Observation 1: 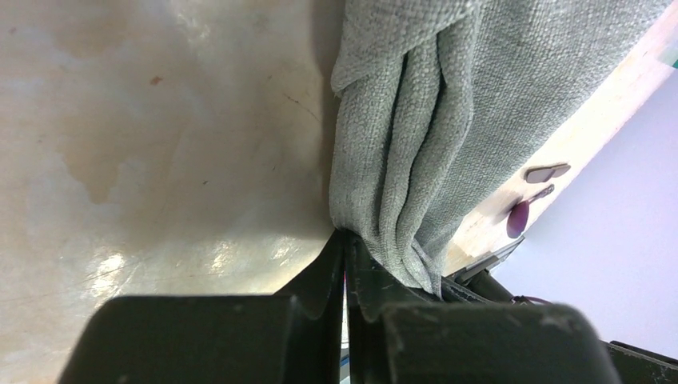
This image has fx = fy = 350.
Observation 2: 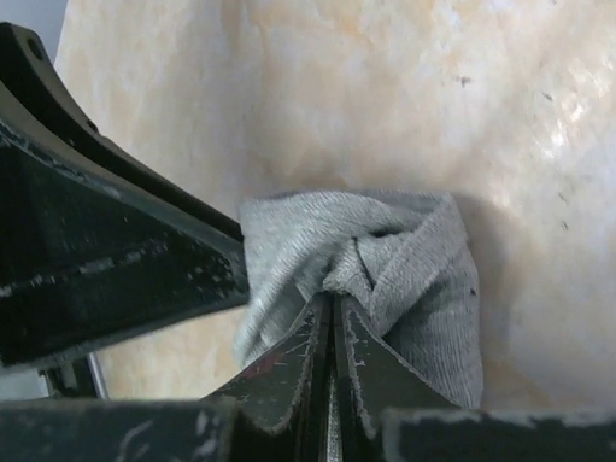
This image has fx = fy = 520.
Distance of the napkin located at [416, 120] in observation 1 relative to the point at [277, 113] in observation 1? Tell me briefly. 36 millimetres
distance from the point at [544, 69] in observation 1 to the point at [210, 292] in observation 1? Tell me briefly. I'd say 123 millimetres.
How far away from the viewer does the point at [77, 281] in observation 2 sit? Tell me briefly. Its depth is about 157 millimetres.
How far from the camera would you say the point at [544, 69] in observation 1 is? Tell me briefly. Looks like 95 millimetres.
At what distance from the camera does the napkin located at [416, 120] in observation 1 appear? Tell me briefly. That's 92 millimetres.
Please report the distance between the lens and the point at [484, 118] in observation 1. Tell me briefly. I'd estimate 109 millimetres.
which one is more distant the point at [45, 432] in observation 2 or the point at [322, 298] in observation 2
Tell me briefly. The point at [322, 298] in observation 2, it's more distant.
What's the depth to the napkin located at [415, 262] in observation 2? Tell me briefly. 123 millimetres, roughly.
